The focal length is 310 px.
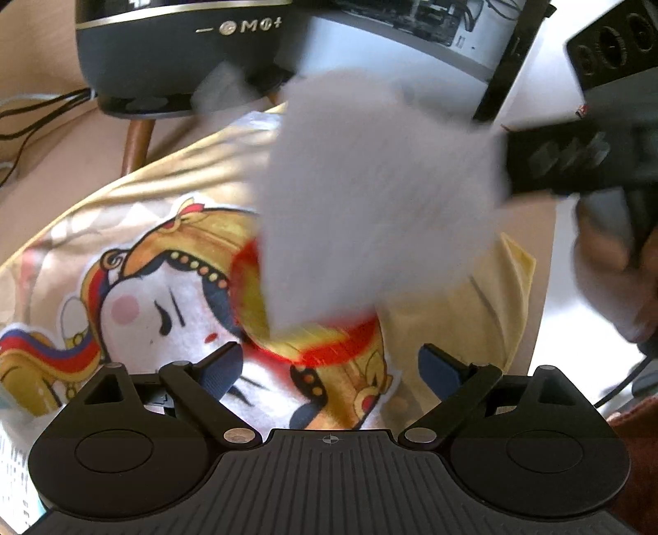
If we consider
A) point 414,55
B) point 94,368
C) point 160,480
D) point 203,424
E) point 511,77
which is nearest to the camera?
point 160,480

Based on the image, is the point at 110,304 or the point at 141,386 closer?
the point at 141,386

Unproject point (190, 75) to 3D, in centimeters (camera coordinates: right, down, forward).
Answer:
(-10.0, -14.1, 17.3)

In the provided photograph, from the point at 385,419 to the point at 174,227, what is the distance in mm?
185

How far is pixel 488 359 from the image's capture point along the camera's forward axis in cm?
18.6

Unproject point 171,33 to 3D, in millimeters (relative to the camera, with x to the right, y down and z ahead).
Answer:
(-103, -155, 136)

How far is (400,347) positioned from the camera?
179mm

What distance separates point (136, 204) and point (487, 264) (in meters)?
0.29

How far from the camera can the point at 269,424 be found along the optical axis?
14.0 centimetres

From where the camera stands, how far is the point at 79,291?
0.15 metres

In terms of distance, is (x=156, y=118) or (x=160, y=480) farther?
(x=156, y=118)

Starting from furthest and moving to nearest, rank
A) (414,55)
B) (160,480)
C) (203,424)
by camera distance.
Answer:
(414,55) → (203,424) → (160,480)

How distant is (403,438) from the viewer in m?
0.06

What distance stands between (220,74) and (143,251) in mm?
142

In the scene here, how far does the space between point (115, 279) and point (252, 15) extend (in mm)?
205

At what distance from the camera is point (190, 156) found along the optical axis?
0.795 ft

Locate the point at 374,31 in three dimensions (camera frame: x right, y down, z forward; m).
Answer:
(0.050, -0.264, 0.261)

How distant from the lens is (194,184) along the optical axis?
22.2 centimetres

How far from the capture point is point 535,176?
61 mm

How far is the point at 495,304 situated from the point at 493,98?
0.590ft

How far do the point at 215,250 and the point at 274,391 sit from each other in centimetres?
10.0

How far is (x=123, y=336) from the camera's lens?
0.480 feet

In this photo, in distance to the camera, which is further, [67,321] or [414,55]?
[414,55]
